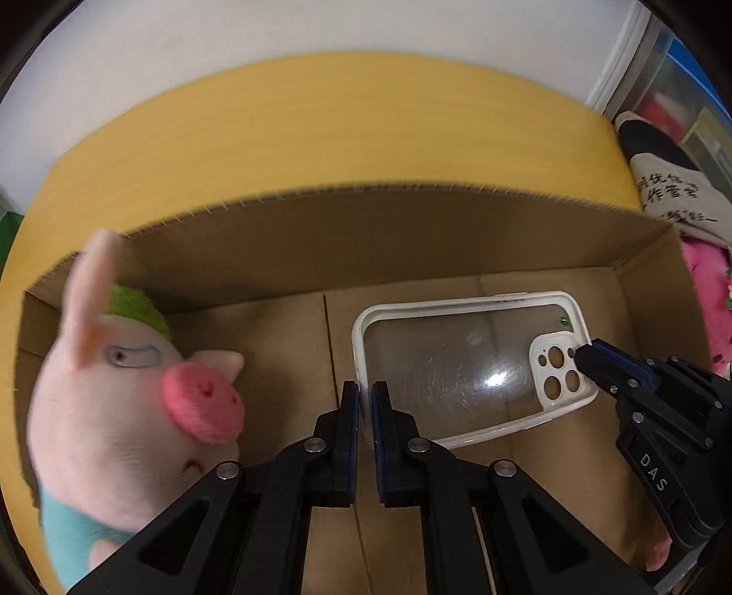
1. In terms of depth, which comes first from the camera: the spot at <197, 243> or the spot at <298, 300>?
spot at <197, 243>
2. Verify: the spot at <381, 346> has smaller depth from the camera than the spot at <399, 436>.
No.
3. Guess how far the spot at <230, 262> is from the lens. Report lengths in centimeters. Digits only.
11.4
4. Can you tell how far the spot at <201, 301> is from the camera in centimeters? Digits only.
14.1
5. Could you work out the distance between the spot at <399, 436> and the spot at <499, 398> in centimeters? Digits only.
8.0
6. distance from camera to the spot at <499, 398> in centimeters? Digits only.
13.6
